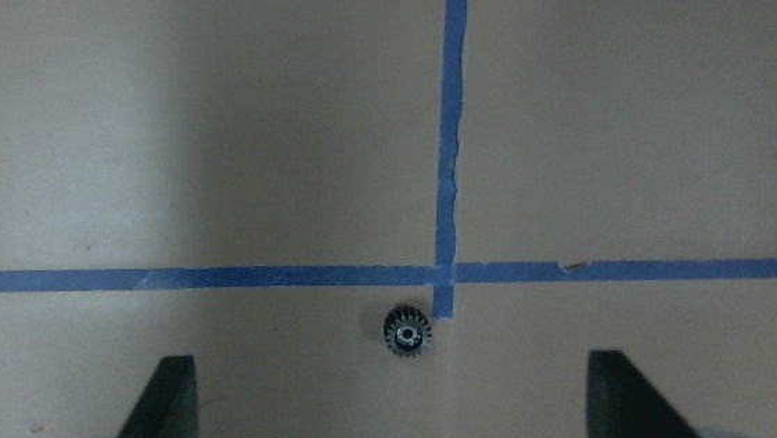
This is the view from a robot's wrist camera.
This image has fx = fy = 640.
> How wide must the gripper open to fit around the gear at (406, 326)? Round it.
2 cm
